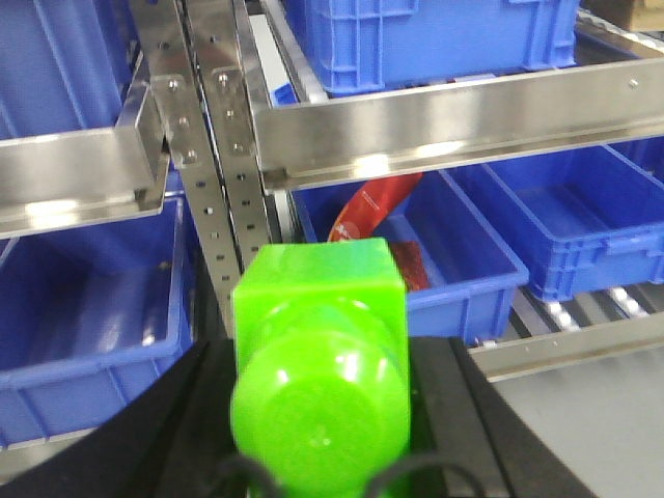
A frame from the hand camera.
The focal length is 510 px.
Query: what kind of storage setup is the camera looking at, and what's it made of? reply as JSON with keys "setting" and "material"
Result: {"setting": "shelving rack holding bins", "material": "shiny metal"}
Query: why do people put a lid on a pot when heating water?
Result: It traps heat and steam so the water boils sooner.
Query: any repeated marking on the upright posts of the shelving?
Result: Yes, the posts have rows of small holes or slots running along them.
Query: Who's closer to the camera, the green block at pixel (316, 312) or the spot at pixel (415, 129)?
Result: The green block.
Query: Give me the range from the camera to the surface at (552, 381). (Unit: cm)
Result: Roughly 118.4cm.
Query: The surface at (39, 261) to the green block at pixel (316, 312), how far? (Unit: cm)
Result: Roughly 130.8cm.
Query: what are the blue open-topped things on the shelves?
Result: plastic storage bins
